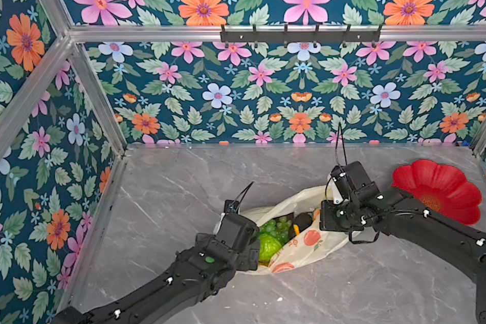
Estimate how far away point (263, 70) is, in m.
1.06
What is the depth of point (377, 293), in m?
0.92
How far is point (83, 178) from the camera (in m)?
1.07
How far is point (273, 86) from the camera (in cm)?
110.4
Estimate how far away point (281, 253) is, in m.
0.88
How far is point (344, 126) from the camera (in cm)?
121.4
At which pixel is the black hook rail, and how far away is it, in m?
(286, 36), 0.944 m
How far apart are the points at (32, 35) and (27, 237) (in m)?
0.46
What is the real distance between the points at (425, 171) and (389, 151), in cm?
14.7
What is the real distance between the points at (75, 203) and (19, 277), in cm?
25.9
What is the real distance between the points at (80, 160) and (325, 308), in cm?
77.6
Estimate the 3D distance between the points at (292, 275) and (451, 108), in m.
0.72
